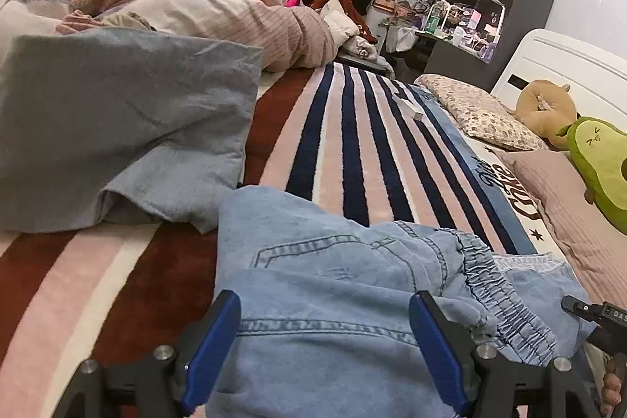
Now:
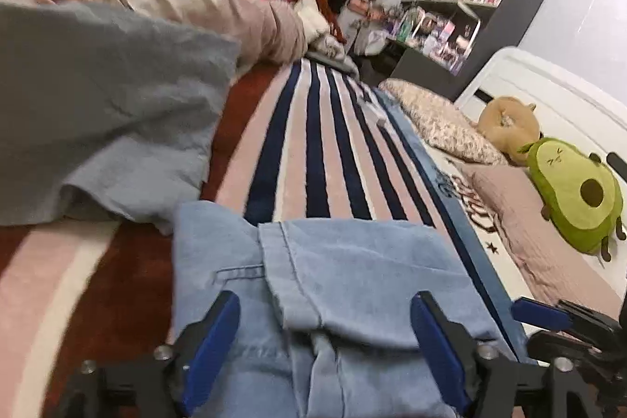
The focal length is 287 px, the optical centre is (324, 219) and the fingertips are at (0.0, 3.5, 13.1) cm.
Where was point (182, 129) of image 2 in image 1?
[214, 135]
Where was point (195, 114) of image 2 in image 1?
[226, 120]
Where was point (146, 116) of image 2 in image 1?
[178, 125]
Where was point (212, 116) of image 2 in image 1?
[243, 121]
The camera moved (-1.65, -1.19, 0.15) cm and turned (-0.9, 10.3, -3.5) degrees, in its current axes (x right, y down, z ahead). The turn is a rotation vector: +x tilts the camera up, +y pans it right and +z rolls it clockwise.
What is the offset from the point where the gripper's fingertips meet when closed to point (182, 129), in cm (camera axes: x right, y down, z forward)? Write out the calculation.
Same point in image 1: (214, 135)
Lens distortion: too large to triangulate
Estimated depth ≈ 26.1 cm
Right of the camera ≈ -14.7 cm
Down from the camera ≈ -9.3 cm
Offset = (right, down, depth) - fingertips = (-14.7, -9.3, 26.1) - (0.0, 3.5, 13.1) = (-14.7, -12.8, 13.0) cm
Between the fingers? no
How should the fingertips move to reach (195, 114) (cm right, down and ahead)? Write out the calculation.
Same point in image 1: (226, 120)
Lens distortion: too large to triangulate
Estimated depth ≈ 26.5 cm
Right of the camera ≈ -13.5 cm
Down from the camera ≈ -11.0 cm
Offset = (right, down, depth) - fingertips = (-13.5, -11.0, 26.5) - (0.0, 3.5, 13.1) = (-13.5, -14.5, 13.4) cm
Between the fingers? no
